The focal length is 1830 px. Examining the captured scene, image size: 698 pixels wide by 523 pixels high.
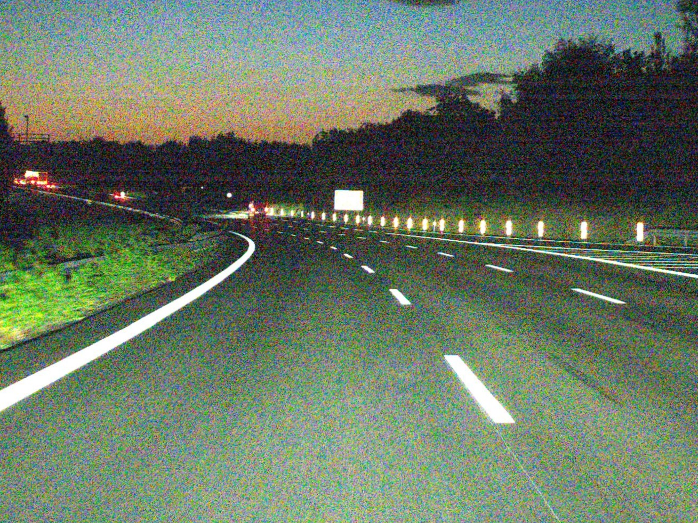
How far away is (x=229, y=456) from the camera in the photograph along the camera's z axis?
37.7 feet

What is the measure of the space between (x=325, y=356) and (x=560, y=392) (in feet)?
14.4

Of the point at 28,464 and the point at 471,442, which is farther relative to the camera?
the point at 471,442

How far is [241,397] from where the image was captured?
1516 cm

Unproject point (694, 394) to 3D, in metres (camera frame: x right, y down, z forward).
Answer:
(2.94, 1.13, 15.53)

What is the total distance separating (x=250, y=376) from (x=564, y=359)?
3628 mm

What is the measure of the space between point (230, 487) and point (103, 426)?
3046 mm

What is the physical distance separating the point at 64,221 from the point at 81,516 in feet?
115

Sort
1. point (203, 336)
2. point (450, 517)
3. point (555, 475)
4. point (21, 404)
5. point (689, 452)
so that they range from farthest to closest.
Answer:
point (203, 336)
point (21, 404)
point (689, 452)
point (555, 475)
point (450, 517)

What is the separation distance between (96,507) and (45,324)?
1537 cm

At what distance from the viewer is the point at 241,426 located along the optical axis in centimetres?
1309

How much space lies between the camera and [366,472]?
10819mm

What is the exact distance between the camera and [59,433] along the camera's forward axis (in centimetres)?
1270

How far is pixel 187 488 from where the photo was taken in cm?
1008

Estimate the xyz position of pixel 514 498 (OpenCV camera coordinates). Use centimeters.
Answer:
(90, 128, 989)

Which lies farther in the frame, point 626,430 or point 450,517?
point 626,430

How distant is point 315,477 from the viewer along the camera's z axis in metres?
10.6

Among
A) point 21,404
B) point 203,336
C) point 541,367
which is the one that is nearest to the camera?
point 21,404

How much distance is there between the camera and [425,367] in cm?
1812

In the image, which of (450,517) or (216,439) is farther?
(216,439)

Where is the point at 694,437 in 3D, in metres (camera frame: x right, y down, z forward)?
(2.41, 1.22, 12.68)

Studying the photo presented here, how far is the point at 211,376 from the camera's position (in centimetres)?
1714

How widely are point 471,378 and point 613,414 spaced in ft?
10.1
